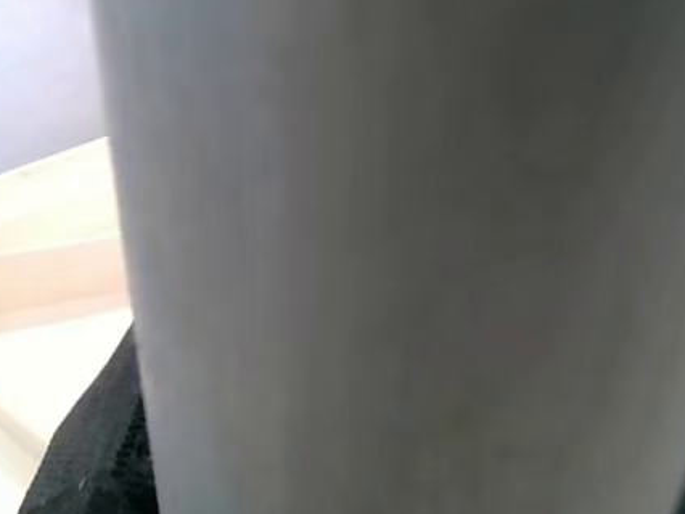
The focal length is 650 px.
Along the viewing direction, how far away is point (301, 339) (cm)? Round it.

Approximately 5 centimetres

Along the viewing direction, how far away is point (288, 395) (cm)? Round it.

Approximately 5 centimetres

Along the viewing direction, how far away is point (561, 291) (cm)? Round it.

Approximately 5 centimetres

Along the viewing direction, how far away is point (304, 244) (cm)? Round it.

Approximately 5 centimetres

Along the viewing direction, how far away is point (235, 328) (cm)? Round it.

Approximately 5 centimetres

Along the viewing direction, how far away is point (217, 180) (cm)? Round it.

Approximately 5 centimetres

